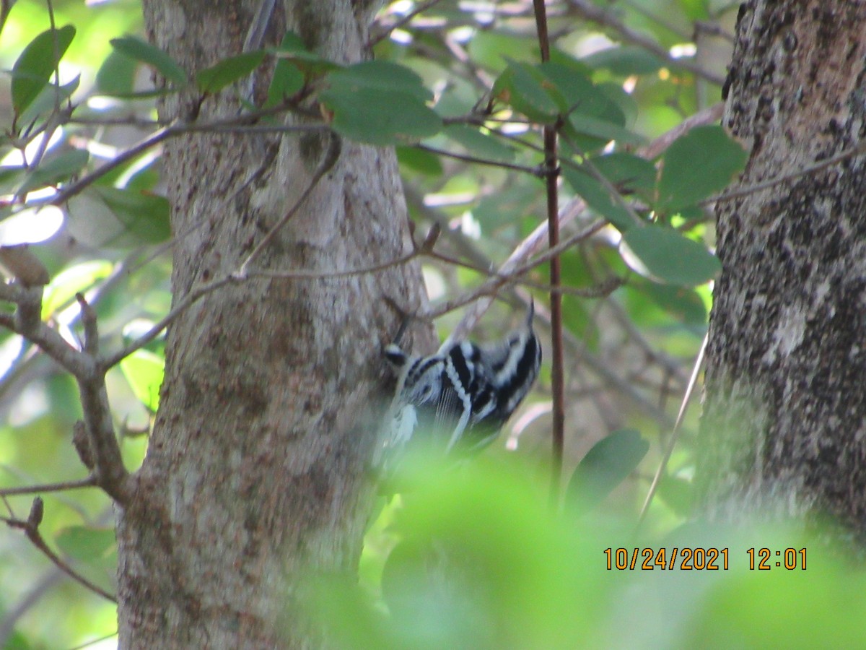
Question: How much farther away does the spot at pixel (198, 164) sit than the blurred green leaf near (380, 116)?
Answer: roughly 19.6 centimeters

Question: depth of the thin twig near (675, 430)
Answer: roughly 75.5 centimeters

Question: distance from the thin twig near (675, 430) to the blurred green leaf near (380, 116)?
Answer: roughly 23.8 centimeters

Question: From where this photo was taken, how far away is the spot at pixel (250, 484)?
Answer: roughly 78.8 centimeters

